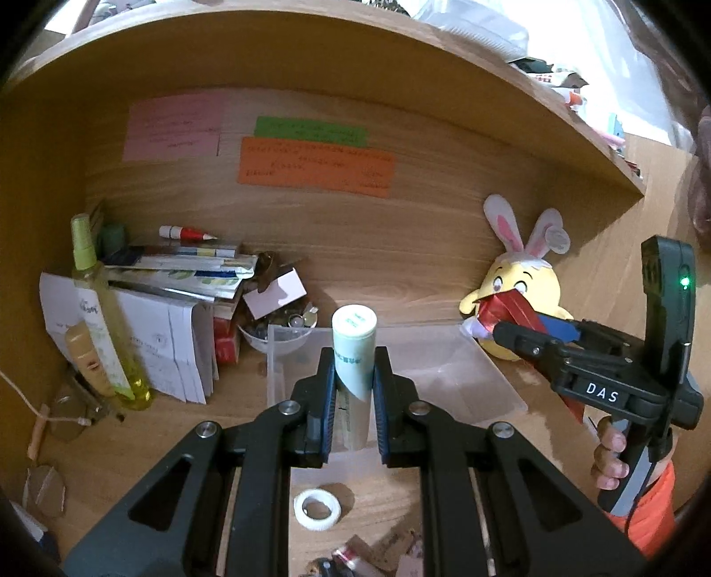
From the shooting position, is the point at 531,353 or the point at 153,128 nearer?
the point at 531,353

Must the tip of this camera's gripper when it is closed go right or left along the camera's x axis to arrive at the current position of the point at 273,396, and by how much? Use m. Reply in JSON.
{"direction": "left", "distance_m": 0.068}

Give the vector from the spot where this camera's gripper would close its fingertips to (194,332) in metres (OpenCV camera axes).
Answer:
(-0.149, 0.008, 0.090)

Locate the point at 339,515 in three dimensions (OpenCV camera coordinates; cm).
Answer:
(-1.3, 18.9, 16.5)

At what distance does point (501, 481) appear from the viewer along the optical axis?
4.5 cm

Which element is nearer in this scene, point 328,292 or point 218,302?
point 218,302

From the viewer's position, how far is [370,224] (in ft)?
1.265

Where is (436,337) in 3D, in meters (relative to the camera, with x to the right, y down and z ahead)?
(0.111, 0.069, 0.356)

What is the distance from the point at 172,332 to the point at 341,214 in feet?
0.857

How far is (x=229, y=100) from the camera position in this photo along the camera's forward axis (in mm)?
255

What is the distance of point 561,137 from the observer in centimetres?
19.3

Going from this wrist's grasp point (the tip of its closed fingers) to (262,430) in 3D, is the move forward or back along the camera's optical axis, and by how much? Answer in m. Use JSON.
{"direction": "back", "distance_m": 0.066}

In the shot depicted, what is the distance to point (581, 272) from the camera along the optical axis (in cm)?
34.7

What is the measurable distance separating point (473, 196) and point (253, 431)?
443mm

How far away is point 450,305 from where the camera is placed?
0.497m

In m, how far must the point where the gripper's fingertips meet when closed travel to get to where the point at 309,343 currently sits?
0.192

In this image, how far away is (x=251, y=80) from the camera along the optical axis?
0.749 feet

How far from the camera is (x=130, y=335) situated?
207 millimetres

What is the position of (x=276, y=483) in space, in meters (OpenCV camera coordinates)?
(-0.017, 0.043, 0.047)

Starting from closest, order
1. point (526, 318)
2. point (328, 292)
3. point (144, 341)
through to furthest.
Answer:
point (526, 318) → point (144, 341) → point (328, 292)

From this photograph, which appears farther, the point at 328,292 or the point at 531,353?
the point at 328,292

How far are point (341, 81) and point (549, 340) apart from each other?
0.294 metres

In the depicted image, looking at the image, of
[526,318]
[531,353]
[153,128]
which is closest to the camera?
[531,353]

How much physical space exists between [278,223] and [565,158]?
1.430 feet

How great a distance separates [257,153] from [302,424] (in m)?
0.326

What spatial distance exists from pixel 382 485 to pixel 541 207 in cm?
53.7

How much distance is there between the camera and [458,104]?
0.219 meters
